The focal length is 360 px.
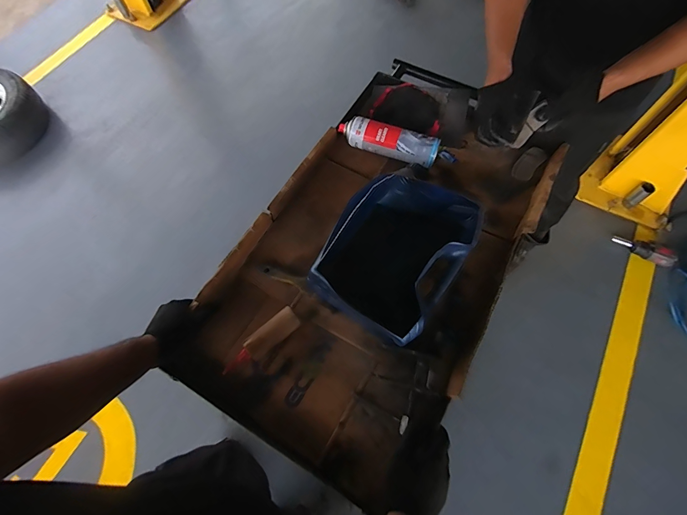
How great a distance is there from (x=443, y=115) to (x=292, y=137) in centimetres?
137.3

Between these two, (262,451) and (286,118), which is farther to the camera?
(286,118)

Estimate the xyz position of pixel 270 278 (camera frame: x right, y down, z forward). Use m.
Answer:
(-0.142, 0.041, 0.693)

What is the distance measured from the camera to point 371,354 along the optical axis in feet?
2.099

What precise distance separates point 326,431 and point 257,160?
5.635 feet

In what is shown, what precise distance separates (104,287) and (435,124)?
75.13 inches

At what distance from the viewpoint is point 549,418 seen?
4.569 ft

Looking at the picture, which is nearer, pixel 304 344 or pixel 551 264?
pixel 304 344

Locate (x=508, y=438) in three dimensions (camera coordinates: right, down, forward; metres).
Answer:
(0.662, 0.724, 1.431)

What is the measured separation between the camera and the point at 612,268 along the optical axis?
62.75 inches

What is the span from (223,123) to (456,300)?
1.829 metres

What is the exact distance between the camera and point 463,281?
694mm

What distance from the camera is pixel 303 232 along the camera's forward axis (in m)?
0.744

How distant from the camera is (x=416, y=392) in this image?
58.7 cm

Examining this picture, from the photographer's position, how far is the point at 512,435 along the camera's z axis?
1430mm

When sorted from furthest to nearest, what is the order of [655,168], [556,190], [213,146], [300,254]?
1. [213,146]
2. [655,168]
3. [556,190]
4. [300,254]

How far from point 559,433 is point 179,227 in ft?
6.568

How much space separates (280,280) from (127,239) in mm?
1600

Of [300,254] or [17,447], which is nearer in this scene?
[17,447]

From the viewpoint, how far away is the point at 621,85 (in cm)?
70.1

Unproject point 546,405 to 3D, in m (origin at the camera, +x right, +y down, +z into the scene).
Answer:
(0.809, 0.591, 1.428)

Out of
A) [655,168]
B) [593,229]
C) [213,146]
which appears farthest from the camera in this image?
[213,146]

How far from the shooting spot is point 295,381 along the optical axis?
24.99 inches
